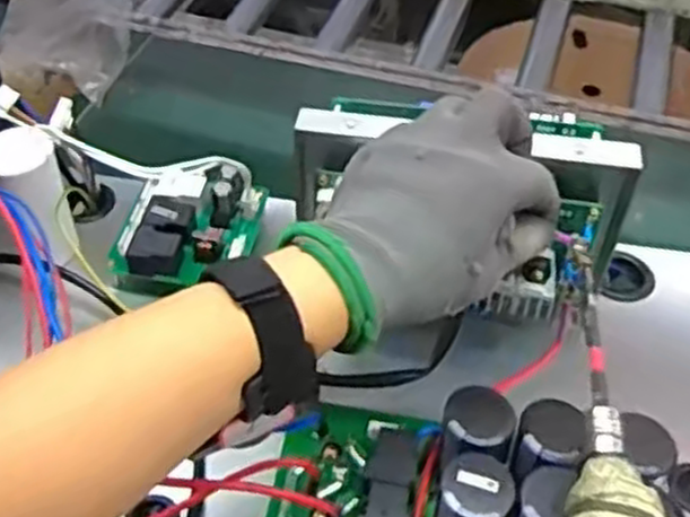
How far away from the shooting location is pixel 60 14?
3.466 feet

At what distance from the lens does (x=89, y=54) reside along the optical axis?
3.500 feet

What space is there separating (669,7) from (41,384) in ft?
1.78

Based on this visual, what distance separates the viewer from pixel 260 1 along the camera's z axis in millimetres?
1318

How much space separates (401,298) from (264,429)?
0.10m

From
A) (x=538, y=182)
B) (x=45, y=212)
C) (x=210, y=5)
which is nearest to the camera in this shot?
(x=538, y=182)

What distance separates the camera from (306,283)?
1.232 feet

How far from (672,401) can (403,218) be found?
23.2 centimetres

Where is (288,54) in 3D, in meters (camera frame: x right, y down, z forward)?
(-0.081, -0.288, 1.206)

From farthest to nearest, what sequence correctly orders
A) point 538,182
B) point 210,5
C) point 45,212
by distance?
point 210,5
point 45,212
point 538,182

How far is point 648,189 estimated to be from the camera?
1.02m

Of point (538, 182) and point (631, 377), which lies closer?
point (538, 182)

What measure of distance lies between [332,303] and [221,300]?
53 mm

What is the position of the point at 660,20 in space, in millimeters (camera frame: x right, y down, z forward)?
(456, -350, 1301)

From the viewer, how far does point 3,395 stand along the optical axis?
0.30 metres

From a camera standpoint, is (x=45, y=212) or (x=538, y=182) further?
(x=45, y=212)

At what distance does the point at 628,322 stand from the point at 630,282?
0.100ft

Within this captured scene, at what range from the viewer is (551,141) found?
45.9cm

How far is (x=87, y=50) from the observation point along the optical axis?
3.499 ft

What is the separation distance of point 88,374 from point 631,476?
0.738 ft

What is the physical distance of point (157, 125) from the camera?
1135 millimetres

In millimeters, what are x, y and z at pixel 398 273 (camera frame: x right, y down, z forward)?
(21, 6, 376)
